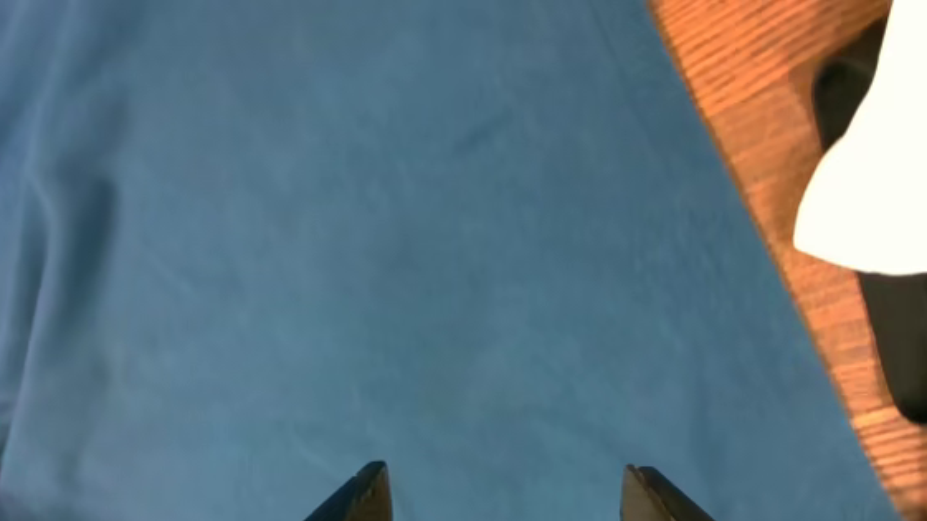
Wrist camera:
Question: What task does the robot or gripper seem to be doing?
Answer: Handling or folding cloth

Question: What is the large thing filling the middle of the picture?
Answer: A piece of blue fabric

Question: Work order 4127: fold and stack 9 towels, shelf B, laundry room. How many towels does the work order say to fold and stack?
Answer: 9 towels

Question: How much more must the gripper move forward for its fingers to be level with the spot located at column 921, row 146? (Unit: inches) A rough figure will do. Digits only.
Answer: 3

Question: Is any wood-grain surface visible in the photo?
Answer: Yes

